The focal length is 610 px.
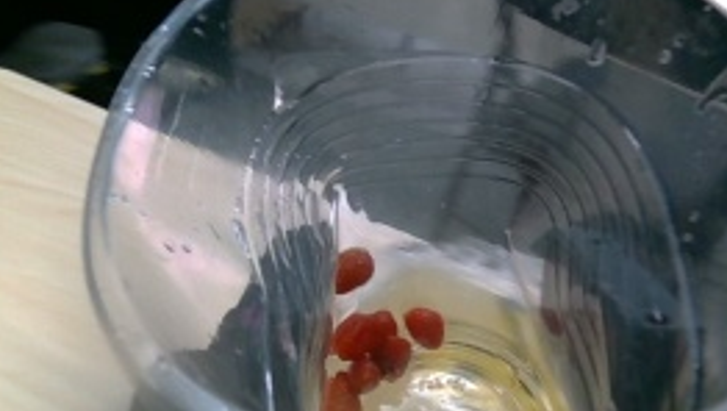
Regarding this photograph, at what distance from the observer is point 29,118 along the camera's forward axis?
0.556 m

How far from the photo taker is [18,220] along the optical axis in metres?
0.458

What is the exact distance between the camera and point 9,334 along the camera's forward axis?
382mm

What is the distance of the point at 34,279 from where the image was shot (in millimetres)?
417

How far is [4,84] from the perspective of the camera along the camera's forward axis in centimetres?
59.5

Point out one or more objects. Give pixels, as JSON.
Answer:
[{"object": "cup", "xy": [215, 181]}]

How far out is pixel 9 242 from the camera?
0.441 metres

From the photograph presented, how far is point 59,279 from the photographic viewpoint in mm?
417

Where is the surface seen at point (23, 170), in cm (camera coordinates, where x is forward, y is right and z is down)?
(50.1, -27.6, -2.8)

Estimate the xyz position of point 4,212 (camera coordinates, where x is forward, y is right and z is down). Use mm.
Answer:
(464, -271, 6)

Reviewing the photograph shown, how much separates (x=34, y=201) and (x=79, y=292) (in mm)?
112

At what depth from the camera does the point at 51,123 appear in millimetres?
552
